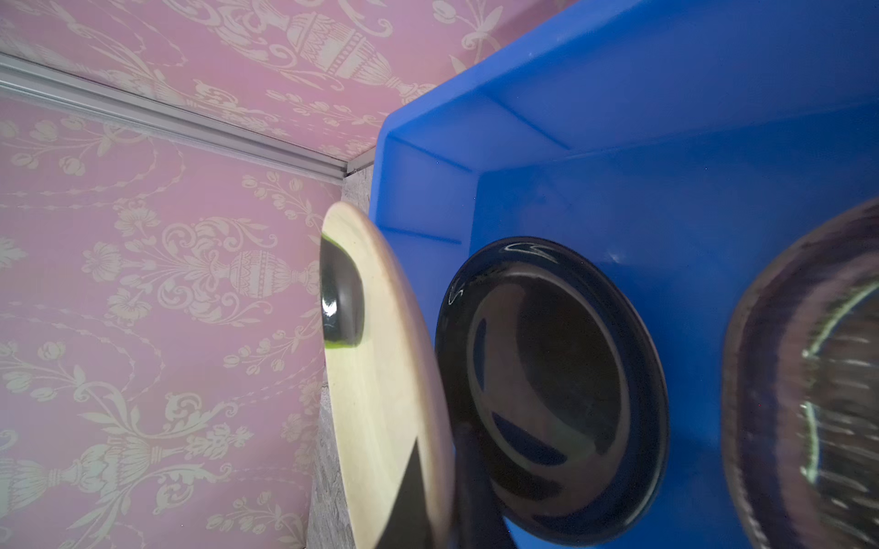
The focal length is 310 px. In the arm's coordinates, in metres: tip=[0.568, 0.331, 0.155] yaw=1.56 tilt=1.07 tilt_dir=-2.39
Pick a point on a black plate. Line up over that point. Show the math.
Black plate: pixel (587, 384)
Where the gripper would land: (598, 407)
Offset right in the image: about -0.004 m
Offset up in the image: about 0.010 m
Image right, in the arm's axes = (cos(yaw), sin(yaw)) = (cos(1.56), sin(1.56)) = (0.011, 1.000)
Image up, in the arm's axes = (-sin(yaw), cos(yaw)) = (-1.000, 0.011)
Move = offset right * image right + offset up * image up = -0.004 * (0.011, 1.000) + 0.010 * (-1.000, 0.011) = (-0.010, -0.004) m
Goal = tip + move = (0.568, 0.331) + (-0.010, -0.004) = (0.558, 0.327) m
Distance to move = sqrt((-0.010)^2 + (-0.004)^2) = 0.011 m
Lined up before moving (within 0.02 m)? 0.011 < 0.02, so yes
